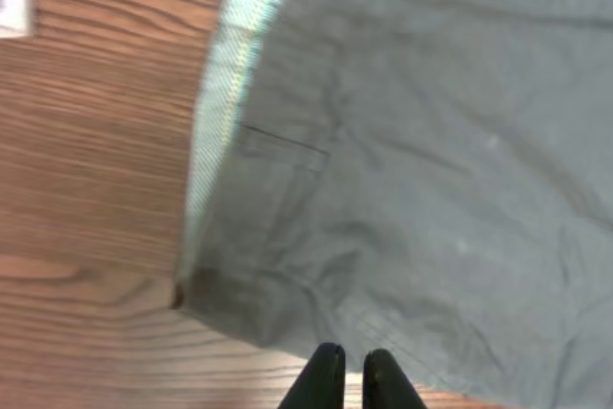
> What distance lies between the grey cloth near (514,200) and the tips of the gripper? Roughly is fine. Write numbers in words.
twenty-two centimetres
